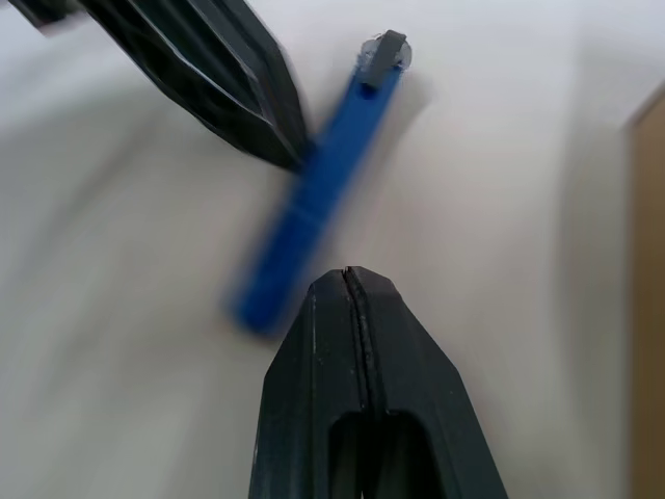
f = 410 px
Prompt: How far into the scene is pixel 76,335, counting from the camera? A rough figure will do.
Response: ~11 centimetres.

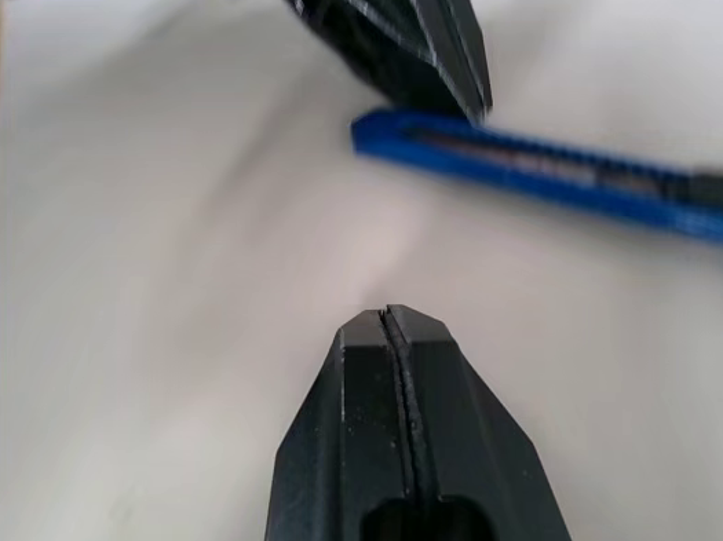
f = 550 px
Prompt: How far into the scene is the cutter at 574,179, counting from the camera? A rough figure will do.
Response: ~11 centimetres.

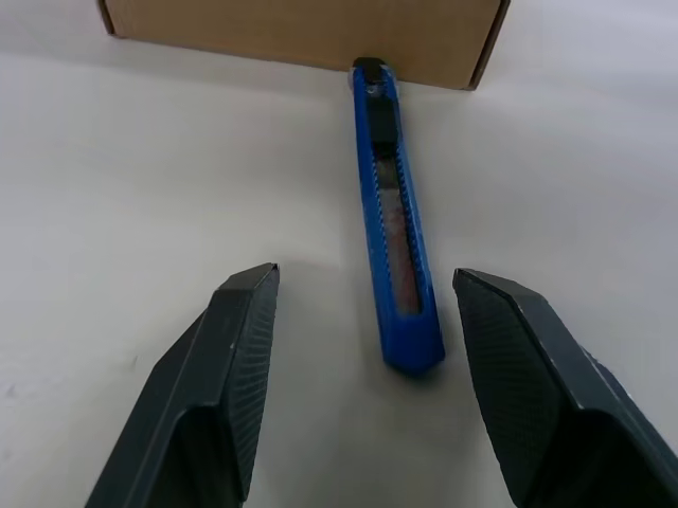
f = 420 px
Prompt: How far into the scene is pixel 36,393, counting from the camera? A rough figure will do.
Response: ~9 centimetres.

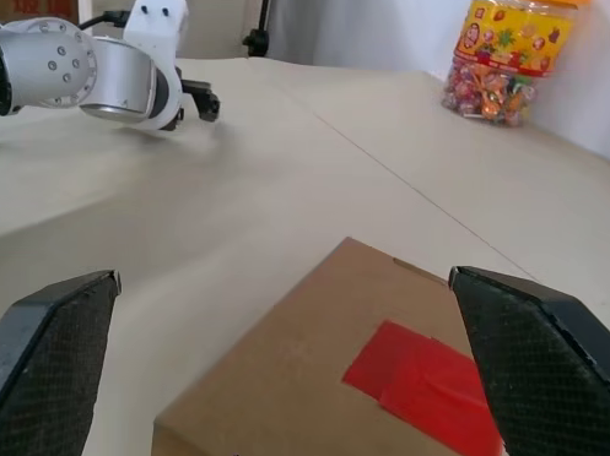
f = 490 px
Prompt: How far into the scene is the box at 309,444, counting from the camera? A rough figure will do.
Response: ~16 centimetres.

